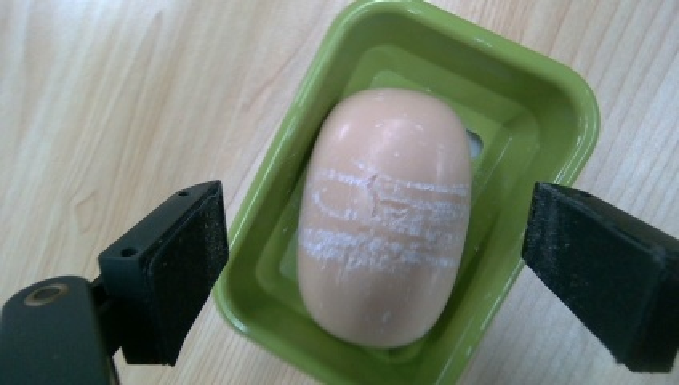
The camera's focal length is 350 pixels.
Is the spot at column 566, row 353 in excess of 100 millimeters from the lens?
Yep.
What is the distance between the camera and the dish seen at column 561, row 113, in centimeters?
11 centimeters.
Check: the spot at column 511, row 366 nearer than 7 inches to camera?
Yep.
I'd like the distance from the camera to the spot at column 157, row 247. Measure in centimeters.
7 centimeters.
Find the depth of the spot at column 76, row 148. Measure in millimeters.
166 millimeters.
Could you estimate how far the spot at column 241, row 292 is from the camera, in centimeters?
13 centimeters.
